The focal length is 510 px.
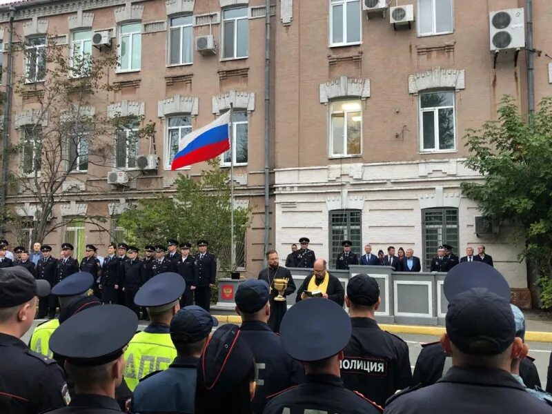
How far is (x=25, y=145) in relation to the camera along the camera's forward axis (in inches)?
781

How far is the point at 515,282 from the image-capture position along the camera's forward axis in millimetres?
15000

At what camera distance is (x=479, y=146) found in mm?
14539

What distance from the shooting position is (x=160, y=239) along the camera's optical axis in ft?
53.8

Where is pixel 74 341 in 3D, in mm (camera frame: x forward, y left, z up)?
(2275, 908, -607)

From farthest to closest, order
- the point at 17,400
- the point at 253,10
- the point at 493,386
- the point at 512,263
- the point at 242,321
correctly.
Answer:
the point at 253,10 → the point at 512,263 → the point at 242,321 → the point at 17,400 → the point at 493,386

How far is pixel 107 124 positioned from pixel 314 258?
9758 mm

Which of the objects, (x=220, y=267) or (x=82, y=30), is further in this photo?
(x=82, y=30)

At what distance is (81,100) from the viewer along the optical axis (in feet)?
64.7

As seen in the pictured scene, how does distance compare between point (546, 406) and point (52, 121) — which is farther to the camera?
point (52, 121)

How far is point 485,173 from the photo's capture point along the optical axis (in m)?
15.3

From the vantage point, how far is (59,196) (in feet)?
68.1

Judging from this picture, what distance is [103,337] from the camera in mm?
2309

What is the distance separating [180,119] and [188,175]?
2640 millimetres

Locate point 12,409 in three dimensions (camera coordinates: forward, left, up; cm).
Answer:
(257, 134, -103)

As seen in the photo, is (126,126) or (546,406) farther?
(126,126)

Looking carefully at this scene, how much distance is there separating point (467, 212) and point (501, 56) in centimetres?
497

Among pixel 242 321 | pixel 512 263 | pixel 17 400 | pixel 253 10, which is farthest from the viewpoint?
pixel 253 10

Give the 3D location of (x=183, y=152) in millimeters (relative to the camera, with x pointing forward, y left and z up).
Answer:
(15586, 2839, 1669)

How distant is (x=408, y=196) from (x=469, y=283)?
12976 millimetres

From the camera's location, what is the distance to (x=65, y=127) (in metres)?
18.8

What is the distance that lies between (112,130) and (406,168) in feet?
36.8

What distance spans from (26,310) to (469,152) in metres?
15.1
